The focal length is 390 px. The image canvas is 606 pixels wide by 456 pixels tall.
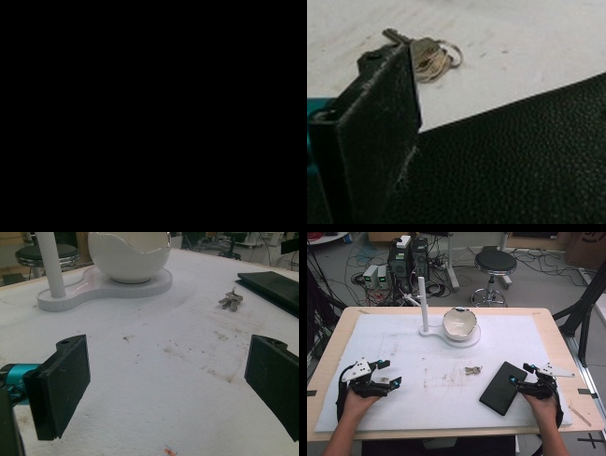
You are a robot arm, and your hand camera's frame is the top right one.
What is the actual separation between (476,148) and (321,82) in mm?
127

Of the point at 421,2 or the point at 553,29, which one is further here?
the point at 421,2

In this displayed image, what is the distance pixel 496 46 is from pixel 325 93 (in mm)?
102

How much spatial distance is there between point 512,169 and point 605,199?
1.41 inches

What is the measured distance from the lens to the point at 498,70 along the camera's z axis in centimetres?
21.6

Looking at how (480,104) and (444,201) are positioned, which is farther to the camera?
(480,104)

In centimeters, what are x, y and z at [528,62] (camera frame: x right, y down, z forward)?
(4.1, -2.8, 21.4)

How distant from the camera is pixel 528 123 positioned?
0.16m

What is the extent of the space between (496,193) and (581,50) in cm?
10.9

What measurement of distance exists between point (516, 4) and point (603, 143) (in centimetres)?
14.7

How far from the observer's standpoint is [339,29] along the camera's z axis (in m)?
0.29

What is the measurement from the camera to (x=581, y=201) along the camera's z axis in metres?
0.13

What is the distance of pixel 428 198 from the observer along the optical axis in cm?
14.7

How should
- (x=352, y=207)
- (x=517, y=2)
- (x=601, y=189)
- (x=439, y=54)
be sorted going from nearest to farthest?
(x=352, y=207), (x=601, y=189), (x=439, y=54), (x=517, y=2)

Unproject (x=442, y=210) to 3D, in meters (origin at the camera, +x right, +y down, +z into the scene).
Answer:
(-0.004, 0.035, 0.142)

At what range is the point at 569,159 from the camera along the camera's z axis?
14.3cm

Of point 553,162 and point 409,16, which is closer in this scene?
point 553,162

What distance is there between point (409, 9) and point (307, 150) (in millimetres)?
218

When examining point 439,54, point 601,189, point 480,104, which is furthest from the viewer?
point 439,54

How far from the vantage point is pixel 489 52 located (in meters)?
0.23

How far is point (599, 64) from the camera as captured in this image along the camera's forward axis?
0.653 feet

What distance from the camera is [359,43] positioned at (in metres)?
0.27

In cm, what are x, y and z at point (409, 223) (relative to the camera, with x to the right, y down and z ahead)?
(-1.5, 3.8, 14.1)
